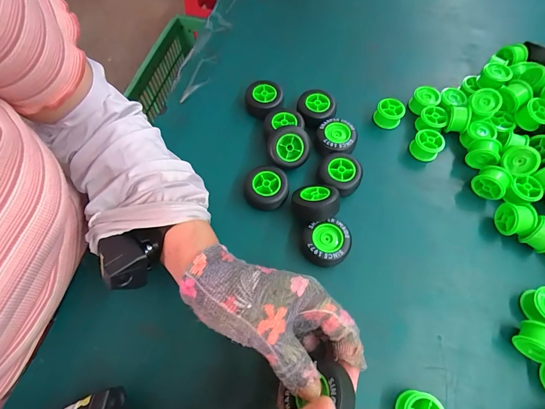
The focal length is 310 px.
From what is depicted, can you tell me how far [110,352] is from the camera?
283mm

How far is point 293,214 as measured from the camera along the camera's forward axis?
33.1cm

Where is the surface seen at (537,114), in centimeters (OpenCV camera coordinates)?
(31.2, -10.6, 36.6)

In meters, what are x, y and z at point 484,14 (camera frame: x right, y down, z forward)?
(0.363, -0.325, 0.531)

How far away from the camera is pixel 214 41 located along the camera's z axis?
19.60 inches

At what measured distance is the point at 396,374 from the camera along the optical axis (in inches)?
11.15

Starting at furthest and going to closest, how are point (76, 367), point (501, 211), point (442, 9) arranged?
point (442, 9) → point (501, 211) → point (76, 367)

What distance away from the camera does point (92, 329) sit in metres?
0.29

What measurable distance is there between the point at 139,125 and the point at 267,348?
251 mm

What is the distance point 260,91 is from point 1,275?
32.3 centimetres

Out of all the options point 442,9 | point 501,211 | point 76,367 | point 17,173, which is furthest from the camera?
point 442,9

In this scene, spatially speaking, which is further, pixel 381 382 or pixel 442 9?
pixel 442 9

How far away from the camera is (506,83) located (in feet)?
1.28

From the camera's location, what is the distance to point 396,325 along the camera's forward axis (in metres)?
0.30

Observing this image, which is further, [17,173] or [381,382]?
[381,382]

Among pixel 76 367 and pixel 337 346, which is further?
pixel 76 367

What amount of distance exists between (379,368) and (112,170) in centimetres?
31.0

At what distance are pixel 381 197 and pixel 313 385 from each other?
0.740 ft

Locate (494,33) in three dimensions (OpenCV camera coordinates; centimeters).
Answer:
(37.5, -29.0, 52.6)

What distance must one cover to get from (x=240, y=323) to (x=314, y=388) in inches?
2.67

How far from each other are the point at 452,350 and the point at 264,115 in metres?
0.33

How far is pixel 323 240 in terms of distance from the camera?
1.029 ft

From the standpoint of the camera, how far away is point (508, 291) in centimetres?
31.6
